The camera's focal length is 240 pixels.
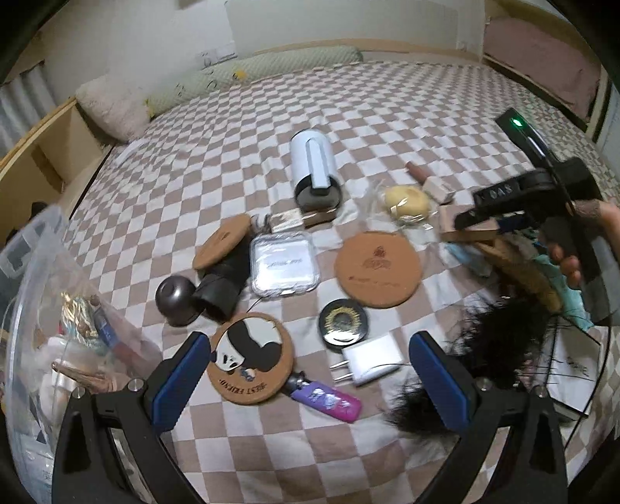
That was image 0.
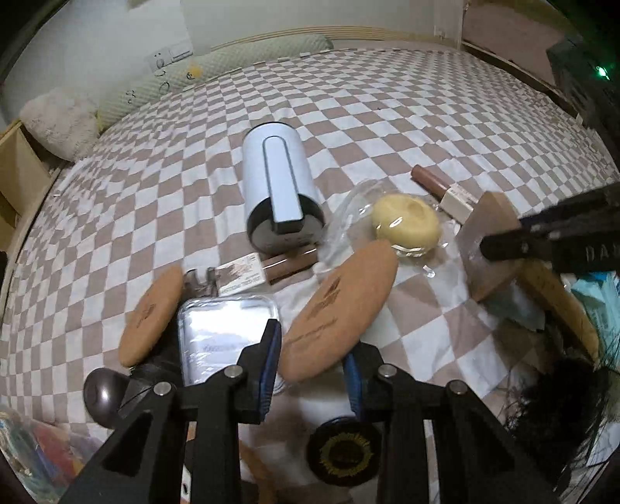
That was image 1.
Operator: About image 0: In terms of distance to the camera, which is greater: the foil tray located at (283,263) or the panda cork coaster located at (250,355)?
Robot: The foil tray.
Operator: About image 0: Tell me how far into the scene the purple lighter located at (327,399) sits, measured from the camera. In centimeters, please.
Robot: 18.5 centimetres.
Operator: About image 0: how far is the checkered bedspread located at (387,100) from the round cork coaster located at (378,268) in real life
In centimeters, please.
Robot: 50.3 centimetres.
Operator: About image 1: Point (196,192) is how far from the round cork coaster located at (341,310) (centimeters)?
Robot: 24.4 centimetres.
